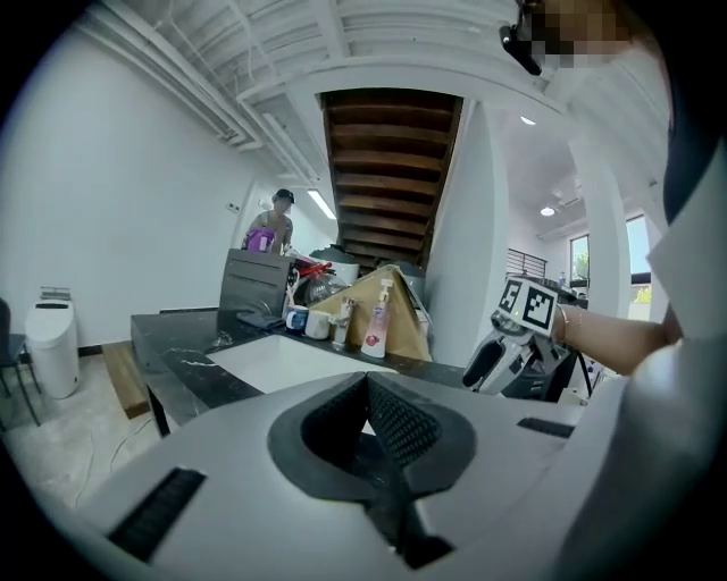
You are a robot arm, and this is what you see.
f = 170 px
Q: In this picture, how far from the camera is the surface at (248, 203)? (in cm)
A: 201.4
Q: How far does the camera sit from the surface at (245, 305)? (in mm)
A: 855
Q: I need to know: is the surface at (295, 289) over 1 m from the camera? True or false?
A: false
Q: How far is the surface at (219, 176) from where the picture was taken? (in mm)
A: 1476
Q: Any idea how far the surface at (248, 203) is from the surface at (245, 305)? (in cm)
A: 202.2
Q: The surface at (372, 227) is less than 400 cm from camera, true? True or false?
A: true
